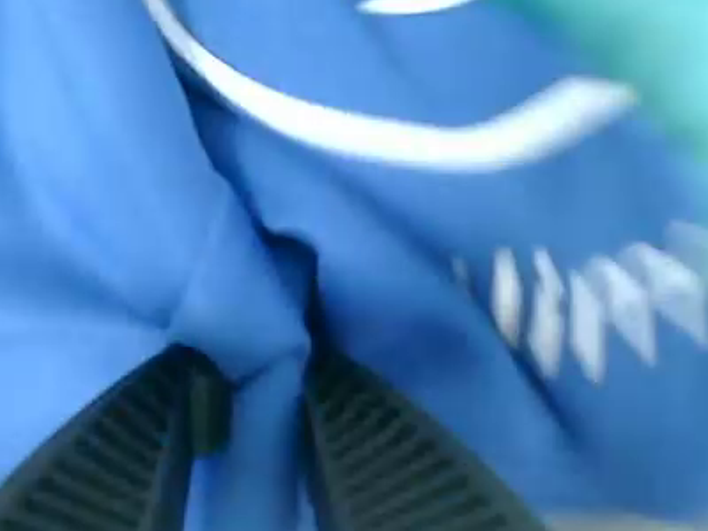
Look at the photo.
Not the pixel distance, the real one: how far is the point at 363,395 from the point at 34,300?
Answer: About 6.0 cm
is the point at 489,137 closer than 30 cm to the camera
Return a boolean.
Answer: True
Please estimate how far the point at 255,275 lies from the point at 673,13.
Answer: About 7.5 cm
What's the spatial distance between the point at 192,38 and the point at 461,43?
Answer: About 4.3 cm
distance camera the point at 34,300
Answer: About 13.4 cm
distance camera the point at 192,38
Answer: About 12.6 cm
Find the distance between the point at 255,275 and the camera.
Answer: About 12.9 cm
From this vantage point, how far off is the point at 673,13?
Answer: About 12.2 cm
